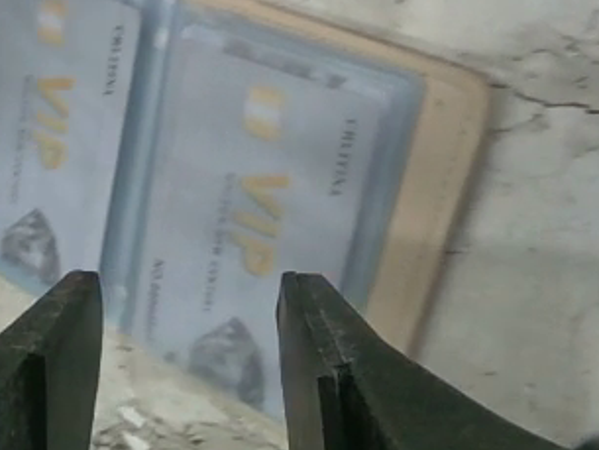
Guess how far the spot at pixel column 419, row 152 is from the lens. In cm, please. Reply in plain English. In camera coordinates, the spot at pixel column 419, row 152 has a depth of 18.5 cm.
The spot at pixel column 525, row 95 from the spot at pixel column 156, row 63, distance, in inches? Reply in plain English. The estimated distance from the spot at pixel column 156, row 63 to the spot at pixel column 525, row 95 is 3.5 in.
